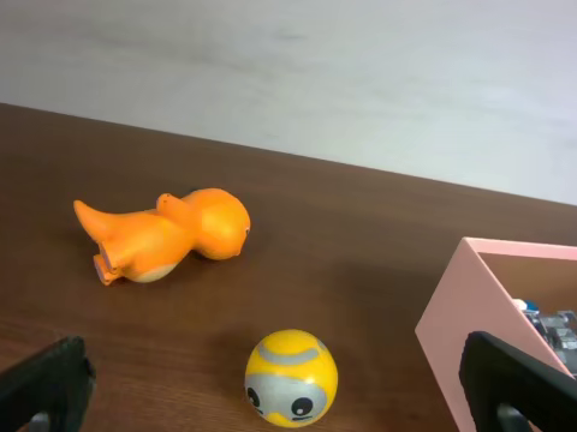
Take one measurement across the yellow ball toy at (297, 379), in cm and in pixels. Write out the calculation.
True size ~ 5.7 cm
Edge pixels: (245, 379), (337, 379)
Size in pixels = 337 - 245 = 92 px
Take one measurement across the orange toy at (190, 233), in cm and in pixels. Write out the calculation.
True size ~ 13.0 cm
Edge pixels: (97, 242), (249, 228)
Size in pixels = sqrt((249 - 97)**2 + (242 - 228)**2) = 153 px
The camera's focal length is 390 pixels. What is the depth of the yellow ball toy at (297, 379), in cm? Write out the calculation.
Distance from the camera = focal length * true size / size in pixels = 390 * 5.7 / 92 = 24.2 cm
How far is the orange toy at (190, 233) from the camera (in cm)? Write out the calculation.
Distance from the camera = focal length * true size / size in pixels = 390 * 13.0 / 153 = 33.1 cm
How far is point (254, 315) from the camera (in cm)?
32.5
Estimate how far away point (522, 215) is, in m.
0.573
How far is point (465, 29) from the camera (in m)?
0.518
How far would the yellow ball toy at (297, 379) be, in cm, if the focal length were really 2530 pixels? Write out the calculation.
Distance from the camera = focal length * true size / size in pixels = 2530 * 5.7 / 92 = 156.8 cm
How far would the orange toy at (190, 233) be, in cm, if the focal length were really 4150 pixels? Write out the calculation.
Distance from the camera = focal length * true size / size in pixels = 4150 * 13.0 / 153 = 352.6 cm
